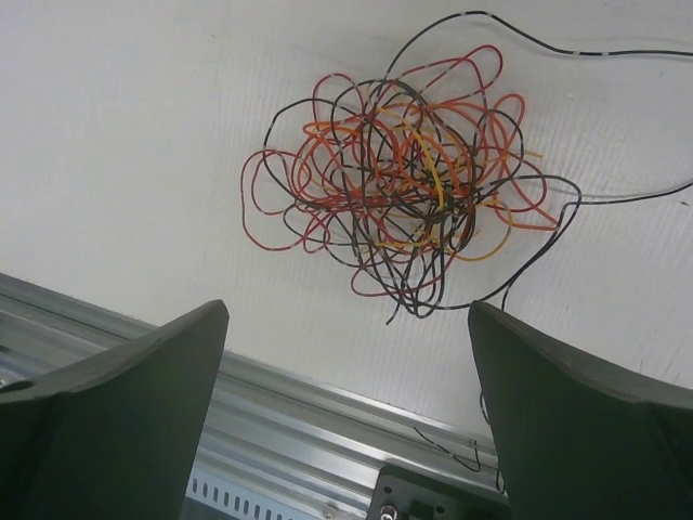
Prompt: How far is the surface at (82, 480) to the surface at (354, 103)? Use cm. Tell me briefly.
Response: Close to 24.5 cm.

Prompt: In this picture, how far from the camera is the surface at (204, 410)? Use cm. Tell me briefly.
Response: 12.9 cm, roughly.

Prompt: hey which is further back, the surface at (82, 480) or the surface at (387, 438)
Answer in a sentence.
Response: The surface at (387, 438) is further away.

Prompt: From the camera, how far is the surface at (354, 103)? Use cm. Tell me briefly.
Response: Maybe 27.0 cm.

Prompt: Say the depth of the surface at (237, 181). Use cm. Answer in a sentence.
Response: That's 30.3 cm.

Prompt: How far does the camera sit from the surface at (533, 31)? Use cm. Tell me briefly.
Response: 23.7 cm.

